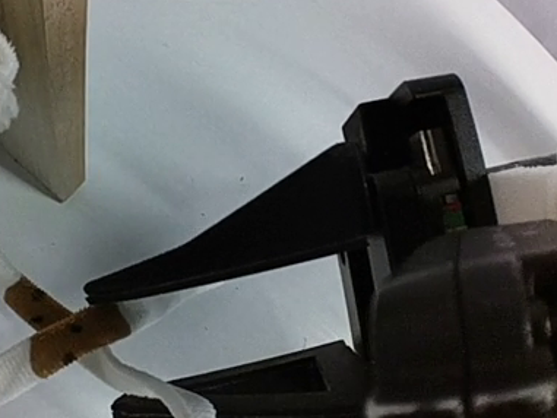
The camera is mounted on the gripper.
The camera depth at the point at (437, 165) is 0.108m.
The point at (347, 98) sits 0.277m from the camera.
The Euclidean distance from the point at (347, 98) to the point at (274, 244) measures 0.186m.
A string stretched from the point at (389, 205) to the point at (47, 342) would measure 0.089m.
Of the point at (389, 205) and the point at (65, 176), the one sitting further away is the point at (65, 176).
